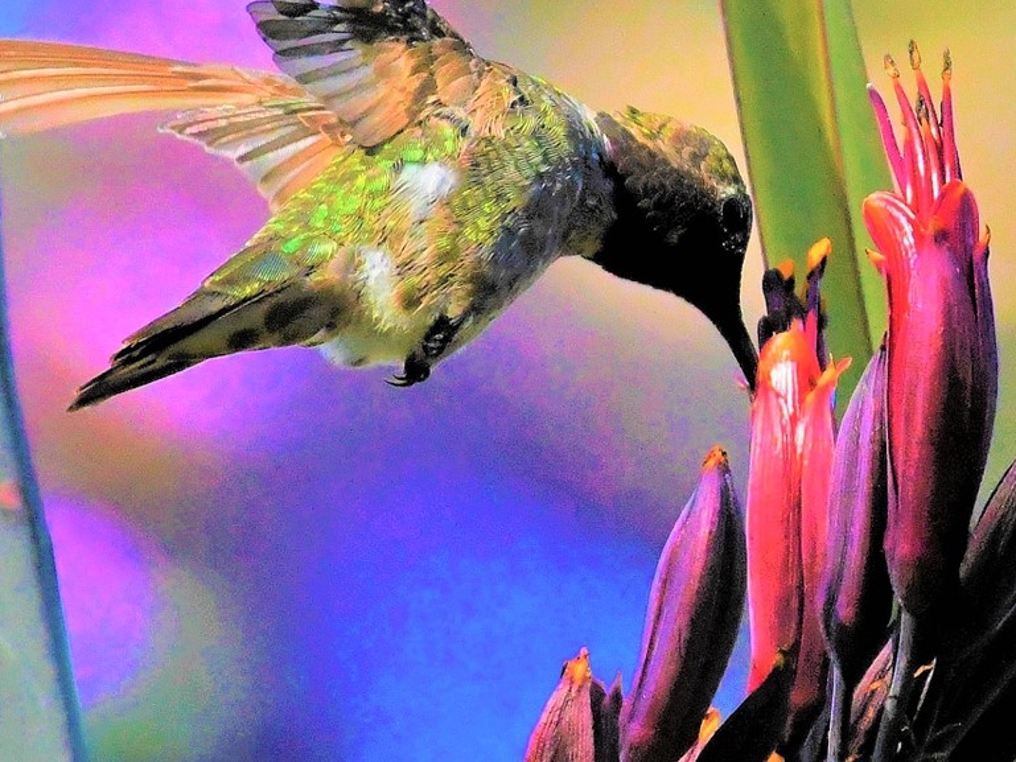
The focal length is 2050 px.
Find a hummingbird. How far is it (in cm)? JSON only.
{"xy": [353, 139], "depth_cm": 25.4}
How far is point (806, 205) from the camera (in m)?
0.259
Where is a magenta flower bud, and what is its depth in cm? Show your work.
Position in the image: (932, 346)
Edge pixels: (920, 68), (932, 606)
Span in the image = √((932 − 920)² + (606 − 68)²) = 538 px
True span ≈ 4.9 cm
Distance from the camera = focal length × true span ÷ span in the image = 2050 × 4.9 ÷ 538 = 18.7 cm
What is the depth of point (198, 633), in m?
0.273
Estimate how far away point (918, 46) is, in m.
0.285
